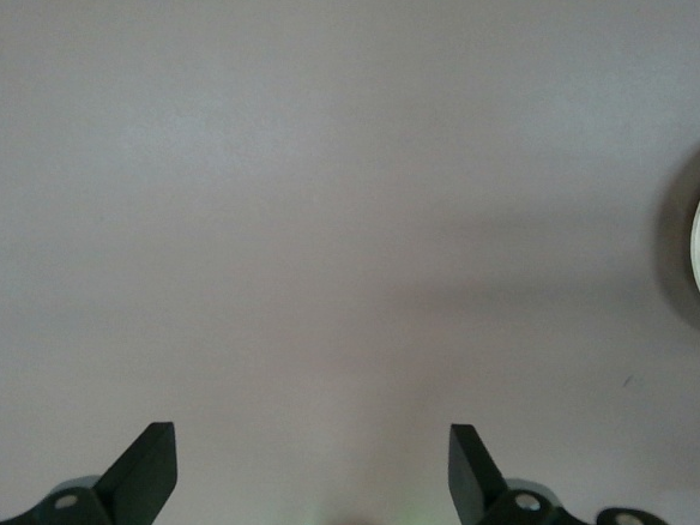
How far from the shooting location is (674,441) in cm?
66.0

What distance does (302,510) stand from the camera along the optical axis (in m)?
0.70

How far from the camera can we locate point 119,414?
2.223 ft

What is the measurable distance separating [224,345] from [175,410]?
131mm

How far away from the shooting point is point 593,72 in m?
0.57

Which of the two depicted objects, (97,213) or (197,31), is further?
(97,213)

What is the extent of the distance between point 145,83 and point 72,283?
0.29m

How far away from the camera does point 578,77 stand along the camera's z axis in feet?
1.87

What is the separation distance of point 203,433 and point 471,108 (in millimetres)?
587

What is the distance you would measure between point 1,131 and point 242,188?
0.33m

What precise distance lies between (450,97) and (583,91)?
16.1cm

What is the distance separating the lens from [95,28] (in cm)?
57.4

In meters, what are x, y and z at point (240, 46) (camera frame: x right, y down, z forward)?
(-0.135, -0.265, 0.573)

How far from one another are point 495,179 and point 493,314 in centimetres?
18.0

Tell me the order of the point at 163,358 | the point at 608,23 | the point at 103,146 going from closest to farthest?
the point at 608,23
the point at 103,146
the point at 163,358

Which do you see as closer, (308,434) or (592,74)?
(592,74)

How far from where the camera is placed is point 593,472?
67.3 cm

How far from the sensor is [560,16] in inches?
21.95

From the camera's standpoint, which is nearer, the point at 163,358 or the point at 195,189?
the point at 195,189

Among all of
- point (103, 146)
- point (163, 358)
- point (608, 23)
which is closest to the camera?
point (608, 23)

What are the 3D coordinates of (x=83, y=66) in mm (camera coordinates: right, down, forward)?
(-337, -248, 584)

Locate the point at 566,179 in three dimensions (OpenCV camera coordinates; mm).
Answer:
(274, -105, 595)

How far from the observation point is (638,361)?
2.096 feet
